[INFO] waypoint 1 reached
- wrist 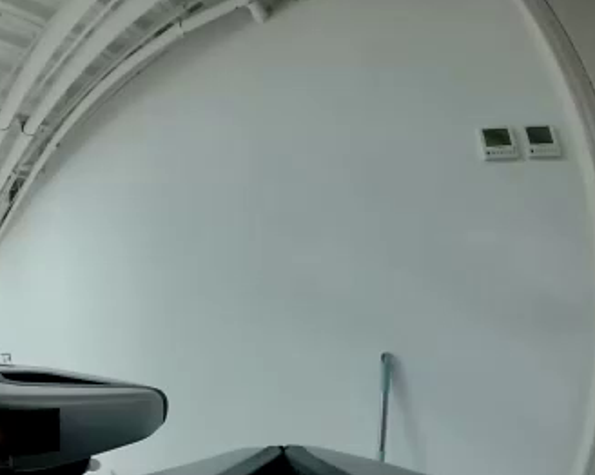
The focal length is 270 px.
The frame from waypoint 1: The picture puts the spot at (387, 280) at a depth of 68 cm.
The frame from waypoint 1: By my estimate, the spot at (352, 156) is 77 cm from the camera.
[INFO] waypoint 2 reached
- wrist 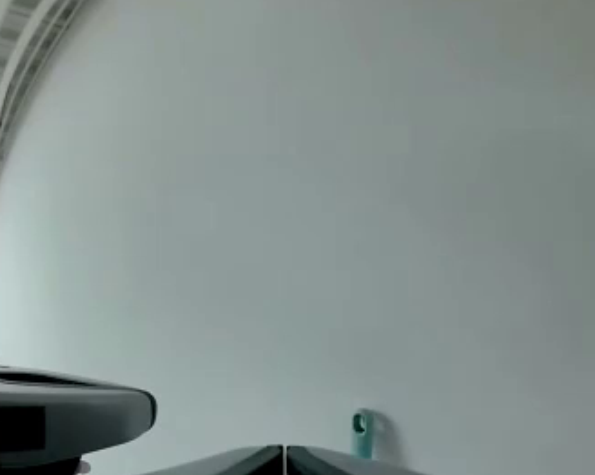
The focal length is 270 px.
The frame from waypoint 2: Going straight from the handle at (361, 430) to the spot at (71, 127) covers 103 cm.
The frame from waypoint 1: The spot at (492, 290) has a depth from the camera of 57 cm.
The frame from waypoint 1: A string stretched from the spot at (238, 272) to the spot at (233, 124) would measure 54 cm.
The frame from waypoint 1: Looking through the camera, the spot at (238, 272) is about 86 cm away.
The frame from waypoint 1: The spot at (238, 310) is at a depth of 84 cm.
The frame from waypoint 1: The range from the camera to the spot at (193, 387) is 87 cm.
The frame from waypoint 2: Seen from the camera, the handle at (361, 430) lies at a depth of 24 cm.
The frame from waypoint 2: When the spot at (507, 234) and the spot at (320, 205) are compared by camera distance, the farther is the spot at (320, 205).
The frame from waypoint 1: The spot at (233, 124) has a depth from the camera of 97 cm.
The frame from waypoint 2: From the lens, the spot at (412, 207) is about 26 cm away.
